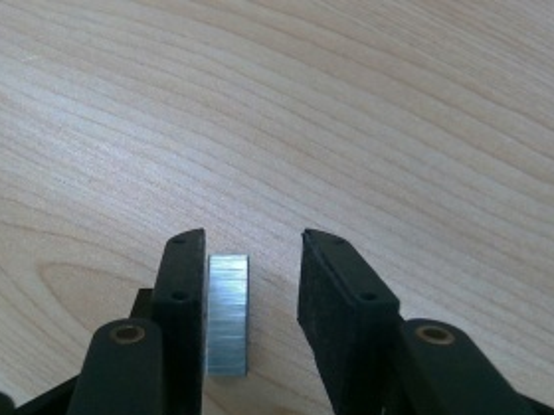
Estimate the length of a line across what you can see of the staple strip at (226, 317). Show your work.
True size ≈ 3.5 cm
Edges: (226, 255), (226, 374)
Size in pixels = 374 - 255 = 119 px
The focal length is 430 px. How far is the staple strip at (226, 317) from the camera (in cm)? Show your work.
Distance from the camera = focal length * true size / size in pixels = 430 * 3.5 / 119 = 12.6 cm
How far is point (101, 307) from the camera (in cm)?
13.7
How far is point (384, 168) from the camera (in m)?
0.142
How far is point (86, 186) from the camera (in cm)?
14.5
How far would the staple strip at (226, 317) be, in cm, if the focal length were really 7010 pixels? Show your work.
Distance from the camera = focal length * true size / size in pixels = 7010 * 3.5 / 119 = 206.2 cm
